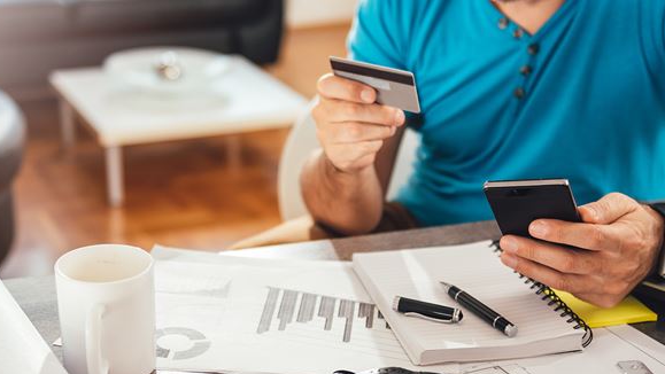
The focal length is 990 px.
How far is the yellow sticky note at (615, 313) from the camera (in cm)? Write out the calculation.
Opposite edges: (555, 291), (657, 318)
Physical span parallel to the image plane: about 9.7 cm
Apparent span = sqrt((657 - 555)^2 + (318 - 291)^2) = 106 px
Distance from the camera = focal length * physical span / apparent span = 990 * 9.7 / 106 = 90.6 cm
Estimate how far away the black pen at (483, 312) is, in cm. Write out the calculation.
Opposite edges: (440, 283), (516, 334)
Physical span parallel to the image plane: about 8.1 cm
Apparent span = sqrt((516 - 440)^2 + (334 - 283)^2) = 92 px
Distance from the camera = focal length * physical span / apparent span = 990 * 8.1 / 92 = 87.2 cm
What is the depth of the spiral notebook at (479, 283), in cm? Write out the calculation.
Opposite edges: (352, 257), (582, 348)
Physical span parallel to the image plane: about 22.8 cm
Apparent span = sqrt((582 - 352)^2 + (348 - 257)^2) = 247 px
Distance from the camera = focal length * physical span / apparent span = 990 * 22.8 / 247 = 91.4 cm
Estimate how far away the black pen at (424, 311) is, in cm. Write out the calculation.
Opposite edges: (394, 303), (463, 317)
Physical span parallel to the image plane: about 6.3 cm
Apparent span = sqrt((463 - 394)^2 + (317 - 303)^2) = 70 px
Distance from the camera = focal length * physical span / apparent span = 990 * 6.3 / 70 = 89.1 cm
